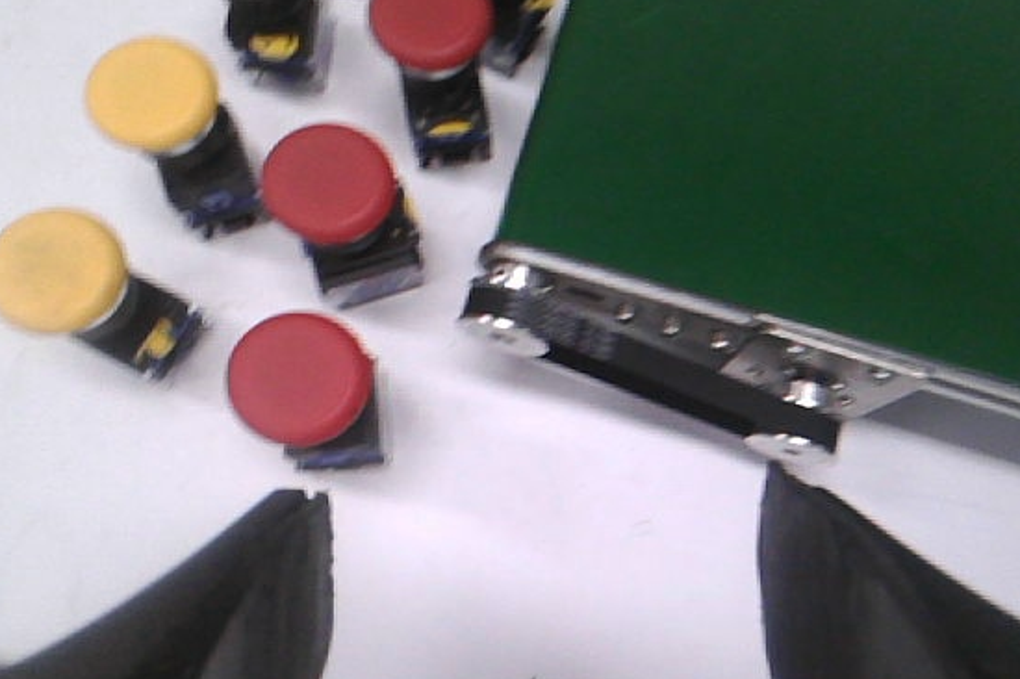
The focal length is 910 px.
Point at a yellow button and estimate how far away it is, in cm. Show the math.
Position in the image: (56, 275)
Edge pixels: (55, 210), (55, 331)
Apparent size = 331 - 210 = 121 px
Physical size ~ 3.5 cm
Distance = focal length * physical size / apparent size = 910 * 3.5 / 121 = 26.3 cm
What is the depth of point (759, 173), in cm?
27.2
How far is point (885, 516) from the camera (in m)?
0.315
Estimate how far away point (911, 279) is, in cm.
26.4
